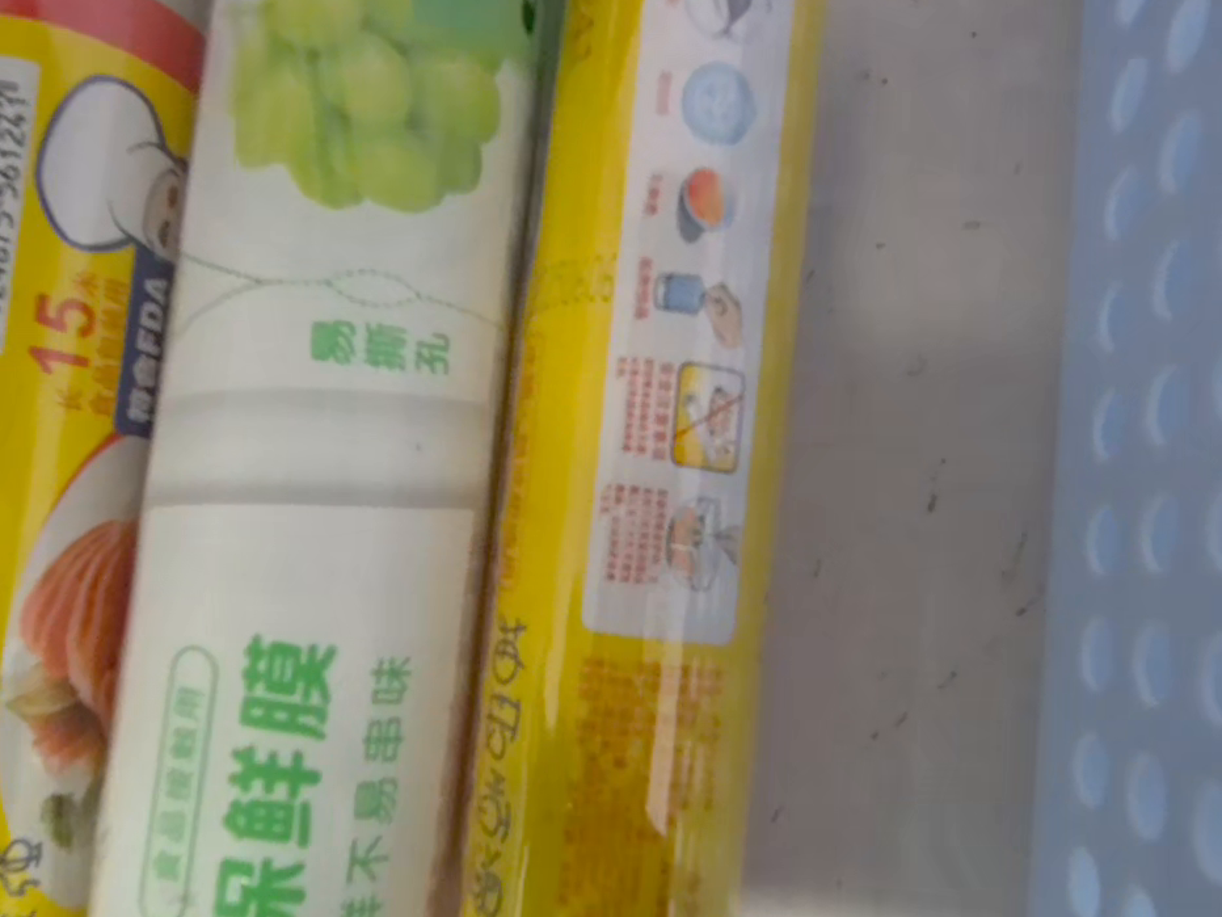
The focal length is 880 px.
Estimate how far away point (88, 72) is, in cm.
12.6
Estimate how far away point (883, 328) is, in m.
0.143
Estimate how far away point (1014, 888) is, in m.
0.141
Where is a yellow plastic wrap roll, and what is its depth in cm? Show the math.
Position in the image: (612, 747)
Endpoints: (494, 559), (766, 586)
Size in the image = √((766 - 494)² + (586 - 559)²) = 273 px
Physical size ≈ 3.6 cm
Depth = focal length × physical size / size in the image = 880 × 3.6 / 273 = 11.6 cm
